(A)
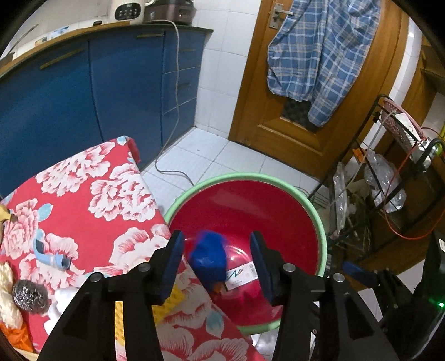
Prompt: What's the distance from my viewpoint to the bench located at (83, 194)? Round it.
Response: 19 cm

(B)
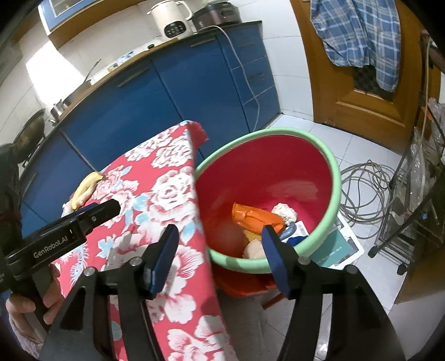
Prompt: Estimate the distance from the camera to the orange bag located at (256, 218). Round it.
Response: 38 cm

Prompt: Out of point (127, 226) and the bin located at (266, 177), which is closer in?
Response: point (127, 226)

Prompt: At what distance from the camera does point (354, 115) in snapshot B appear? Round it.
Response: 76 cm

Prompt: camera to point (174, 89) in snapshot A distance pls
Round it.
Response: 82 cm

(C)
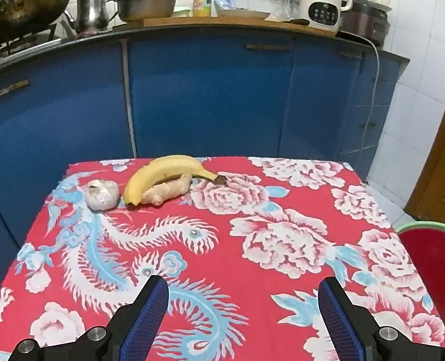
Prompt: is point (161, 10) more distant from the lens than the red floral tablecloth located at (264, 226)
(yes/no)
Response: yes

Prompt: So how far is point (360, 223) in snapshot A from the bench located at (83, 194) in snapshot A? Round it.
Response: 68 cm

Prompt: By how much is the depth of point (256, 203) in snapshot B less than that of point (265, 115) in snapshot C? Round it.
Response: 33 cm

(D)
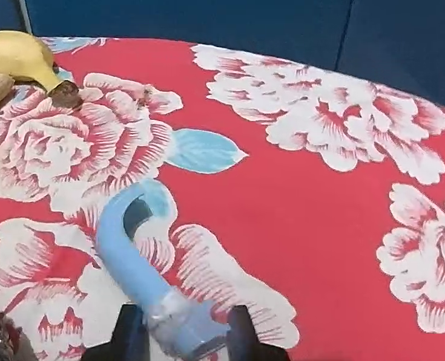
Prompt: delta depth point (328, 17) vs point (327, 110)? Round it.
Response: 30 cm

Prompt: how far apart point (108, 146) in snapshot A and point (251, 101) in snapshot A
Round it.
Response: 94 cm

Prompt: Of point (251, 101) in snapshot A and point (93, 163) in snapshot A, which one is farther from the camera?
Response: point (251, 101) in snapshot A

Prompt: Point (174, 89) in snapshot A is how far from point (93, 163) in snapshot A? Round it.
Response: 78 cm

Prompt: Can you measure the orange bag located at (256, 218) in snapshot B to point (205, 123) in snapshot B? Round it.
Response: 65 cm

